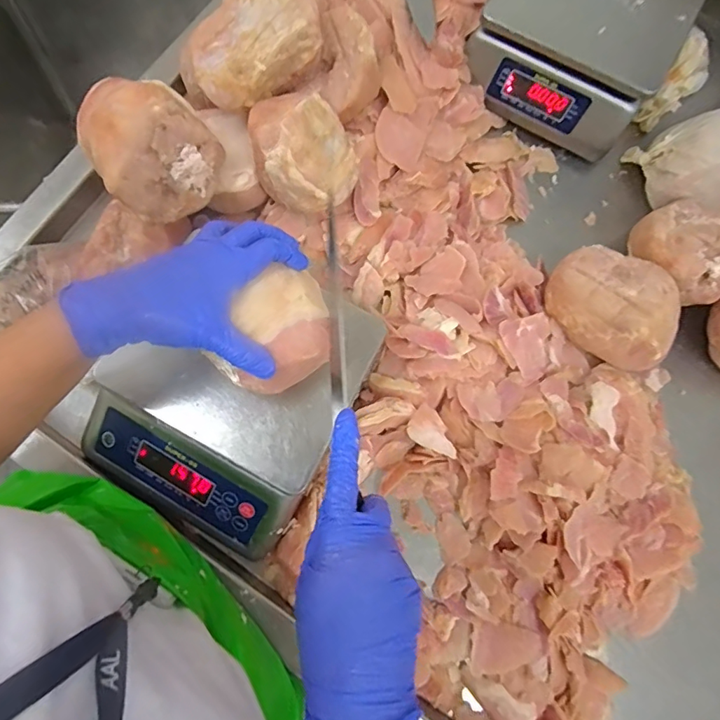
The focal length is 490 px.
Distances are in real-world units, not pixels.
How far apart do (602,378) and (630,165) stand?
0.316 metres

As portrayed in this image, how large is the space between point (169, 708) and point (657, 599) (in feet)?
1.667

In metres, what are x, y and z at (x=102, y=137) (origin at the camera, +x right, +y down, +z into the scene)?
(-0.242, -0.209, 0.425)

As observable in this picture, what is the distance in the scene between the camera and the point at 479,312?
553 mm

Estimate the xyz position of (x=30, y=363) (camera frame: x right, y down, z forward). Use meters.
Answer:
(-0.215, 0.002, 0.301)

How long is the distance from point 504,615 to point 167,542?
336 mm

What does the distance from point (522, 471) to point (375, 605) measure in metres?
0.290

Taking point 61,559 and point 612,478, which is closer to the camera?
point 61,559

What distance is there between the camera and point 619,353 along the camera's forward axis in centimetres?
55.7

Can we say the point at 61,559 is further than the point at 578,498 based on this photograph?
No

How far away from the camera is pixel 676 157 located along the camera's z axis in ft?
2.024

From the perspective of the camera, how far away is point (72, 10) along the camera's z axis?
1008 millimetres

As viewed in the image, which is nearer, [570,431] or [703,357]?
[570,431]

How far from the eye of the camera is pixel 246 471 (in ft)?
1.451

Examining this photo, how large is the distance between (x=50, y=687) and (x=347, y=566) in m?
0.156

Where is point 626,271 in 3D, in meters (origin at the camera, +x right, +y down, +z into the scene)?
(0.293, -0.101, 0.570)

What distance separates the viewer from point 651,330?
545 millimetres

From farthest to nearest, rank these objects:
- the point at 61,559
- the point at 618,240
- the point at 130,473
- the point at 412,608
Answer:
the point at 618,240, the point at 130,473, the point at 412,608, the point at 61,559

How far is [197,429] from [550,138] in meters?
0.587

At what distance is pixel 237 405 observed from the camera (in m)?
0.451

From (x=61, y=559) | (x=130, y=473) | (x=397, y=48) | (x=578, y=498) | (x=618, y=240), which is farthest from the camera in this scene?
(x=618, y=240)

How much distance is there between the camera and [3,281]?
0.504m

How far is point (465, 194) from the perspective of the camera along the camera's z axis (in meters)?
0.626
